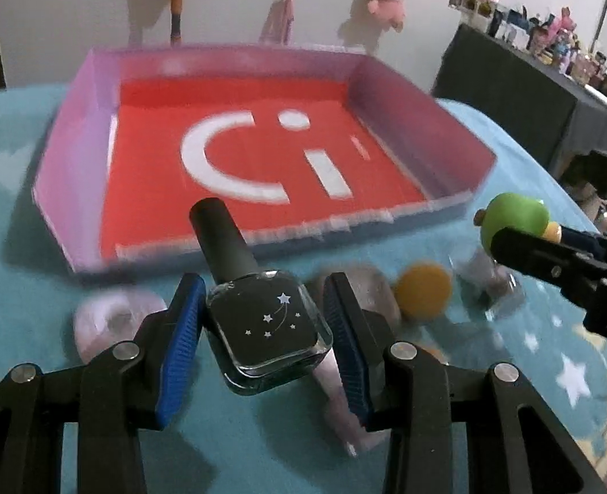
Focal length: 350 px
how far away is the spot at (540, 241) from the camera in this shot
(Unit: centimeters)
Approx. 14.0 cm
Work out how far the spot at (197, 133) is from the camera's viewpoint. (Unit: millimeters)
Approx. 303 mm
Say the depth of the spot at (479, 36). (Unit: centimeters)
Approx. 111.9 cm
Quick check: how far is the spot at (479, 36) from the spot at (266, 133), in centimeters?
Approx. 130.6 cm
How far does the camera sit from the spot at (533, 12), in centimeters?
Approx. 120.1 cm
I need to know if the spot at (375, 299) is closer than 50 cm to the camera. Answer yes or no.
Yes
